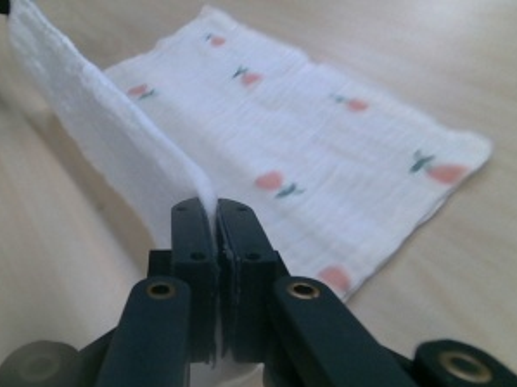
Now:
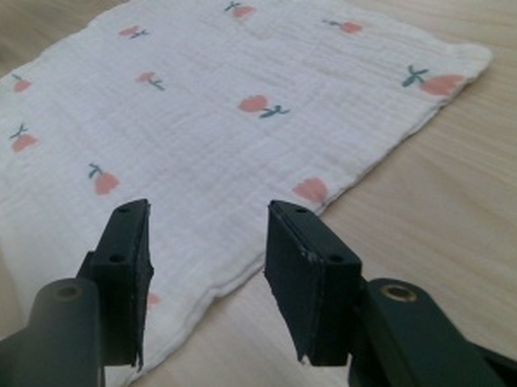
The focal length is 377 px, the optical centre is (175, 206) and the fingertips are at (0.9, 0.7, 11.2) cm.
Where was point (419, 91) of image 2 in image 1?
[427, 179]
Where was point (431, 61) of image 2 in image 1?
[436, 148]
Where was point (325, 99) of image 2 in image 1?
[339, 181]
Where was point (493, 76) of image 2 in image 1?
[495, 167]
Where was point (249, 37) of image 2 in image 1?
[259, 107]
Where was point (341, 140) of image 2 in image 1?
[357, 227]
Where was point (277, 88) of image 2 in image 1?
[291, 166]
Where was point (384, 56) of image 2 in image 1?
[392, 138]
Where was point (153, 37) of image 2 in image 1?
[162, 99]
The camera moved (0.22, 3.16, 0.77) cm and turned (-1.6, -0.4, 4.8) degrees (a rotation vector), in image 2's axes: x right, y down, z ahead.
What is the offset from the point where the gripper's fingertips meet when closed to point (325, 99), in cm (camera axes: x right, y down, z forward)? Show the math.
Same point in image 1: (339, 181)
Lens distortion: small
With the camera's turn undone = (339, 181) rotated by (1.6, 0.4, -4.8) degrees = (339, 156)
Parallax in y = 156 - 99 = 57 px
Pixels from centre = 156 - 206 = -50 px
Depth = (focal length * move down - pixels from centre * move ahead) / parallax = (377 * 3.16 - (-50) * 0.77) / 57 = (1191.32 - (-38.5)) / 57 = 1229.82 / 57 = 21.6 cm
Right of the camera = (x - centre x) * depth / focal length = (325 - 175) * 21.6 / 377 = 8.6 cm
Down from the camera = (y - centre y) * depth / focal length = (99 - 206) * 21.6 / 377 = -6.1 cm
From the fingertips = (right, down, depth) - fingertips = (8.6, -6.1, 21.6) - (0.9, 0.7, 11.2) = (7.7, -6.8, 10.4) cm
Between the fingers? no
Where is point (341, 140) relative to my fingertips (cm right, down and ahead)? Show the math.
Same point in image 1: (357, 227)
Lens distortion: small
With the camera's turn undone = (357, 227) rotated by (1.6, 0.4, -4.8) degrees = (361, 201)
Parallax in y = 201 - 140 = 61 px
Pixels from centre = 201 - 206 = -5 px
Depth = (focal length * move down - pixels from centre * move ahead) / parallax = (377 * 3.16 - (-5) * 0.77) / 61 = (1191.32 - (-3.85)) / 61 = 1195.17 / 61 = 19.6 cm
Right of the camera = (x - centre x) * depth / focal length = (341 - 175) * 19.6 / 377 = 8.6 cm
Down from the camera = (y - centre y) * depth / focal length = (140 - 206) * 19.6 / 377 = -3.4 cm
From the fingertips = (right, down, depth) - fingertips = (8.6, -3.4, 19.6) - (0.9, 0.7, 11.2) = (7.7, -4.1, 8.4) cm
Between the fingers? no
